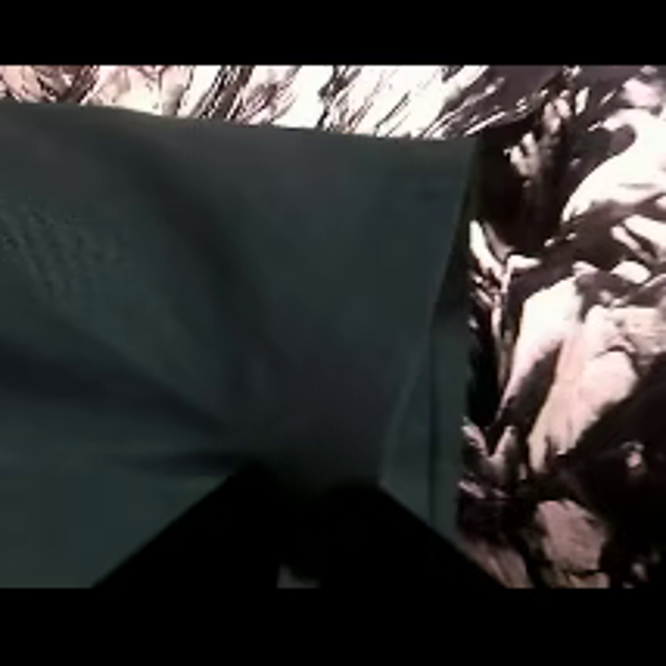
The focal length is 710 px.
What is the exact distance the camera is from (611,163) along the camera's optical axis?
26.1 centimetres

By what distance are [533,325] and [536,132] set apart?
0.07m

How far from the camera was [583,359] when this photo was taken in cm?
27.4

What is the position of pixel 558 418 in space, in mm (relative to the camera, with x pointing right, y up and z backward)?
(86, -33, -279)

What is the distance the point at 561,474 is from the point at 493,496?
27 millimetres

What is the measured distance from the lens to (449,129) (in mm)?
266

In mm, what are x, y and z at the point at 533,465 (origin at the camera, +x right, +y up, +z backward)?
(78, -52, -284)

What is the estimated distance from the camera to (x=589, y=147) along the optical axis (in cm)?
26.1

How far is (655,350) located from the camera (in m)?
0.27

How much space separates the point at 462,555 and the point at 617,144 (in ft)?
0.65

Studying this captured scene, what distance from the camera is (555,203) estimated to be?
0.27m

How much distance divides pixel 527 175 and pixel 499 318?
0.172ft

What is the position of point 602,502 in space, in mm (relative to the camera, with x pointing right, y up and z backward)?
(104, -66, -284)

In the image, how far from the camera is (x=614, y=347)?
10.70 inches

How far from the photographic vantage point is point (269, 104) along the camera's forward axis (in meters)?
0.27

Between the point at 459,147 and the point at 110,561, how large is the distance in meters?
0.19

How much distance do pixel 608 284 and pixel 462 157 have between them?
0.07 metres

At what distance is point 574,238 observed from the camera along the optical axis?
0.27 meters
